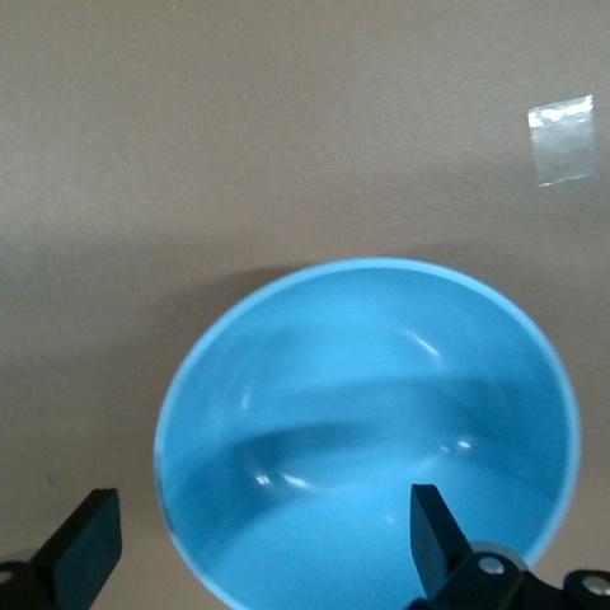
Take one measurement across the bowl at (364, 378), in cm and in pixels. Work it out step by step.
Actual span ~ 13.7 cm
Opposite edges: (156, 433), (578, 433)
Span in the image = 578 - 156 = 422 px
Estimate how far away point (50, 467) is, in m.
0.213
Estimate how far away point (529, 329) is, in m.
0.160
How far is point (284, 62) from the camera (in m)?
0.180
